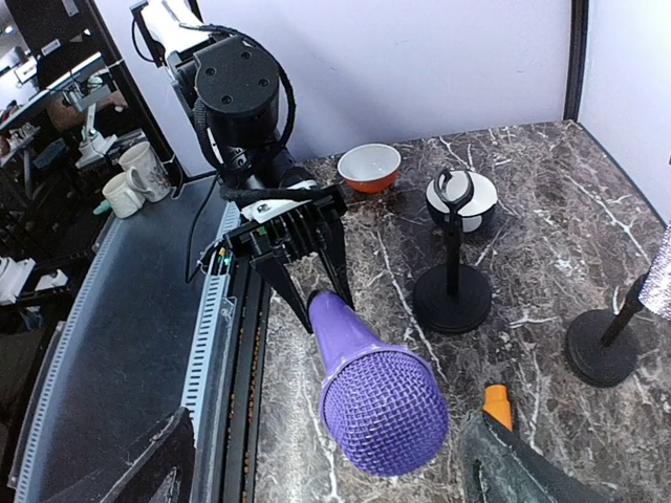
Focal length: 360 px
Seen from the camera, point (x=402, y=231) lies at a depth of 58.8 centimeters.
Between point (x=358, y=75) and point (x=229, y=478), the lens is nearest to point (x=229, y=478).
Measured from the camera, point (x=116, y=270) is 70.9 centimeters away.
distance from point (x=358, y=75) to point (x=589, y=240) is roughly 55.6 centimeters
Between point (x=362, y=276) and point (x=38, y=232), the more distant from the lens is point (x=38, y=232).
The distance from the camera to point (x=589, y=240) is 47.3 centimeters.
